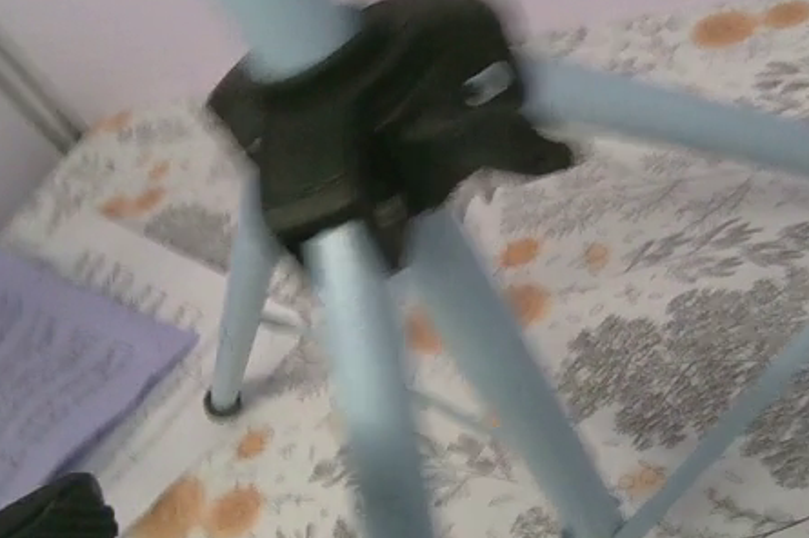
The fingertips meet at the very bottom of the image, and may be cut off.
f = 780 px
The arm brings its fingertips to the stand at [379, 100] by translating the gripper 0.020 meters left, 0.038 meters up and 0.052 meters forward.
